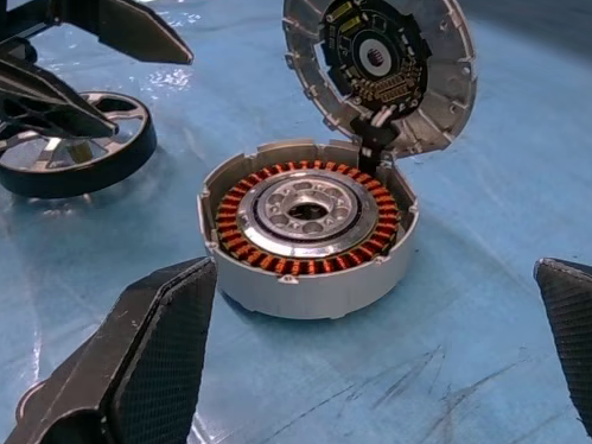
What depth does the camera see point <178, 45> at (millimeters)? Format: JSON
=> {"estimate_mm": 244}
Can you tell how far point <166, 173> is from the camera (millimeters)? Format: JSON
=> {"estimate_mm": 269}
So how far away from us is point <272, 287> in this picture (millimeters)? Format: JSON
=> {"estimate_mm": 169}
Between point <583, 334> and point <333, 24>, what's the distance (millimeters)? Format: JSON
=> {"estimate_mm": 154}
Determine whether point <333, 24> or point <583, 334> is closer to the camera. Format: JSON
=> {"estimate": "point <583, 334>"}
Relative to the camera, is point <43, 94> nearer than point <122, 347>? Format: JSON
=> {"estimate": false}
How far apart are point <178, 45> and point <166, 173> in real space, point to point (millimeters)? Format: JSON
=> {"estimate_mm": 69}
